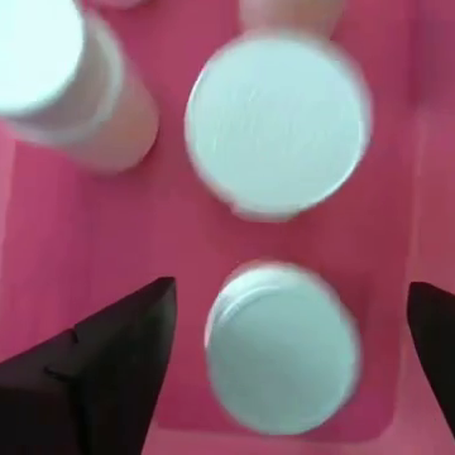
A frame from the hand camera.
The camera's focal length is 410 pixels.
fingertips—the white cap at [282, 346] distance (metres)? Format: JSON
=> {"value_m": 0.018}
